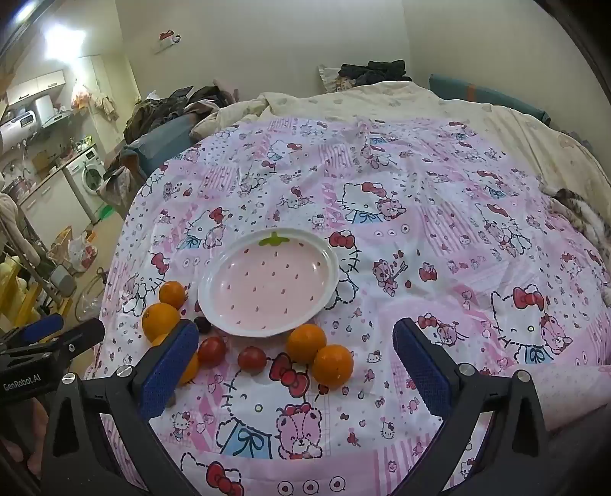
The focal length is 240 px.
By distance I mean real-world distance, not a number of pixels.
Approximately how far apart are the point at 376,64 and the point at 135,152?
155.7 centimetres

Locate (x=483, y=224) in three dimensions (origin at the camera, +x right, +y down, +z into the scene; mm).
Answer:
(315, -50, 303)

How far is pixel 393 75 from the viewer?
43.12 inches

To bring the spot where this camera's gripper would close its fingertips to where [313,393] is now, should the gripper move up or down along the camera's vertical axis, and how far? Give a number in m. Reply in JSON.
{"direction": "down", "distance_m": 0.105}

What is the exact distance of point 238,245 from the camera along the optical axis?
38.3 cm

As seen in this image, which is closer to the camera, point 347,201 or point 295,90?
point 347,201

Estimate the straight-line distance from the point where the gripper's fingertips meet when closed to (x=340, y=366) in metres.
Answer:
0.106

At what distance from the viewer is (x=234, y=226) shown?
431 mm

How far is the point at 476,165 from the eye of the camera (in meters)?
0.451

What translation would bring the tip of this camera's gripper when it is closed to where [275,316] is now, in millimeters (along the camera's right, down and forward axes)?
(-28, 43, 164)

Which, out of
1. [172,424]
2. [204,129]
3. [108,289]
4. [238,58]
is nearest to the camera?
[172,424]

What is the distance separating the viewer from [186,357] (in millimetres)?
90

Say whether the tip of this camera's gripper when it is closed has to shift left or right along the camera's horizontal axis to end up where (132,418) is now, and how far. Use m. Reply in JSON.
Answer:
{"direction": "left", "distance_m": 0.047}

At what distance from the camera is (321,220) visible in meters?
0.406

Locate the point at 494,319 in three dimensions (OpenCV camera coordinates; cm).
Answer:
(24.6, 8.1, 20.7)

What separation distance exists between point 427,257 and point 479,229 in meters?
0.118

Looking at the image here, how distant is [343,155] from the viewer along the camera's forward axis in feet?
1.798

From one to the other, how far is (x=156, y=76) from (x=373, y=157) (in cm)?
167.4

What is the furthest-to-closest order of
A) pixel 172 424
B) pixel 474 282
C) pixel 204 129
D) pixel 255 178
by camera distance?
pixel 204 129
pixel 255 178
pixel 474 282
pixel 172 424

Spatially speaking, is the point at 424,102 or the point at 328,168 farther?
the point at 424,102

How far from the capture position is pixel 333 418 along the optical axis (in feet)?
0.593

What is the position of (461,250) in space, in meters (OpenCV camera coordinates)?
(0.244, -0.005, 0.287)

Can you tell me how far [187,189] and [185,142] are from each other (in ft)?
1.131

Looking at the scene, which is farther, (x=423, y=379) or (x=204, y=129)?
(x=204, y=129)

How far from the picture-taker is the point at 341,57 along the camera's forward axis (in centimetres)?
119.5

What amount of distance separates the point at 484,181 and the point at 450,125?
385 mm

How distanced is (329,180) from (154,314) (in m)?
0.433
